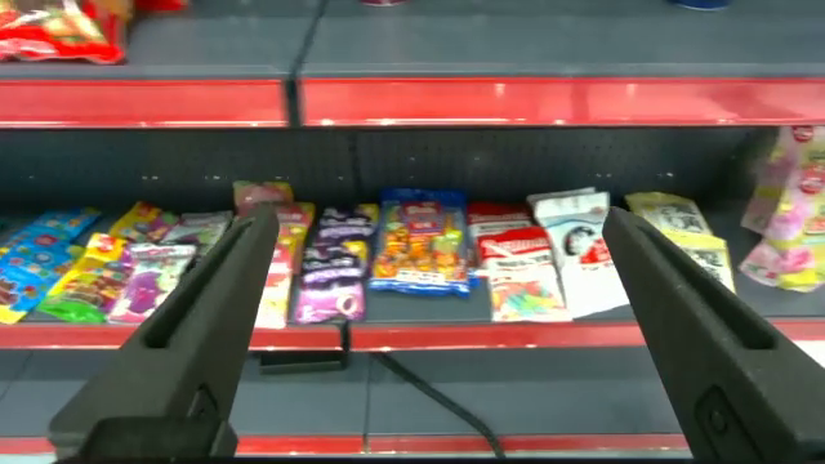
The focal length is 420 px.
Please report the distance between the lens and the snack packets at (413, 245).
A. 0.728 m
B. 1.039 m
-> A
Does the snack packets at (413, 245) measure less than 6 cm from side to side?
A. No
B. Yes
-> A
